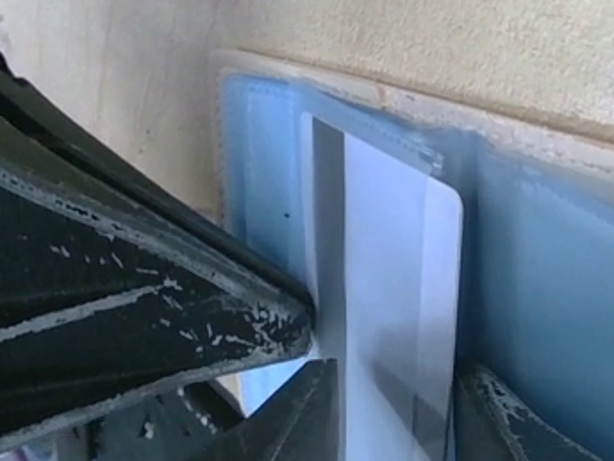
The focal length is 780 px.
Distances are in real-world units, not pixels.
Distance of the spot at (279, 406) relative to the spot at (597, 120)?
~6.3cm
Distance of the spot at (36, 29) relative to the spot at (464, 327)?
~20.2cm
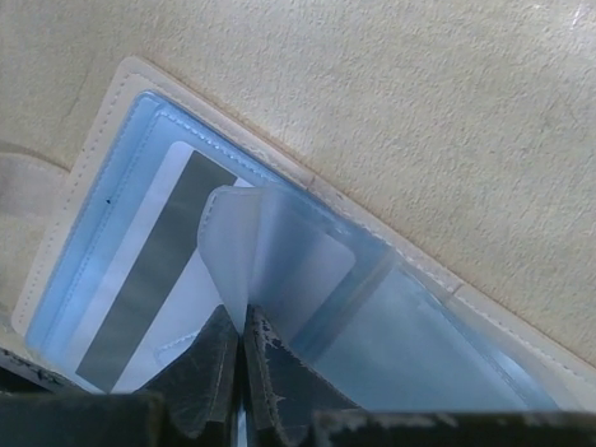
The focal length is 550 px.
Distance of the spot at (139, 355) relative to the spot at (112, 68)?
~8.3cm
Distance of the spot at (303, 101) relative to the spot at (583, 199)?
~6.6cm
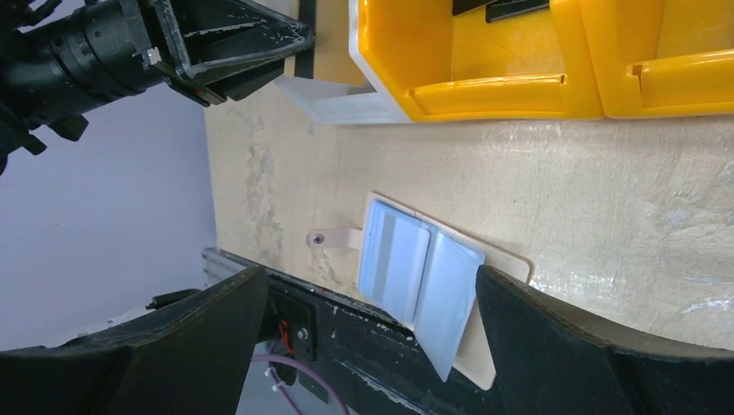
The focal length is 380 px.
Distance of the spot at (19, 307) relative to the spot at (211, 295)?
~67.2cm
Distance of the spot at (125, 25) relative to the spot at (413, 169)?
~21.7cm
